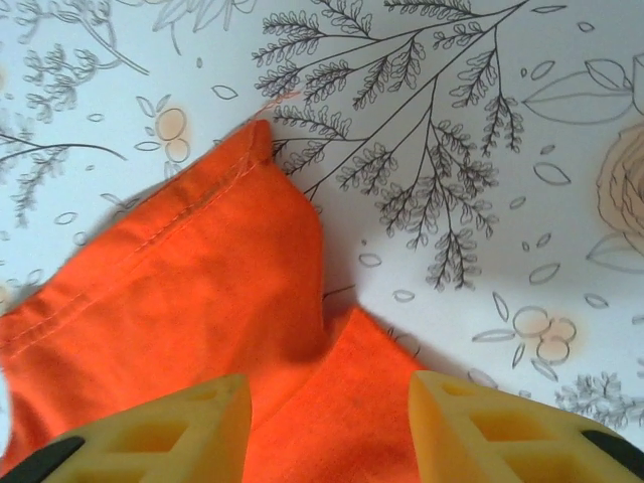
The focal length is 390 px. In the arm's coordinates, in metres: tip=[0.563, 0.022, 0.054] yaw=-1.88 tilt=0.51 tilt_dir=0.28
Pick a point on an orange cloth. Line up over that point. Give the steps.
Orange cloth: pixel (202, 303)
Where the gripper would land: (359, 350)
Offset right in the image ~ -0.058 m
Offset up in the image ~ 0.013 m
Image right, in the arm's axes = (cos(yaw), sin(yaw)) = (cos(-1.88), sin(-1.88)) = (-0.304, -0.953)
Image up, in the arm's axes = (-sin(yaw), cos(yaw)) = (0.953, -0.304)
Move = offset right * image right + offset up * image up = -0.058 * (-0.304, -0.953) + 0.013 * (0.953, -0.304) = (0.030, 0.051) m
New position = tip + move = (0.563, 0.022) + (0.030, 0.051) = (0.593, 0.073) m
Distance to move = sqrt(0.030**2 + 0.051**2) = 0.059 m
Lined up to begin with (within 0.02 m)? 0.059 >= 0.02, so no
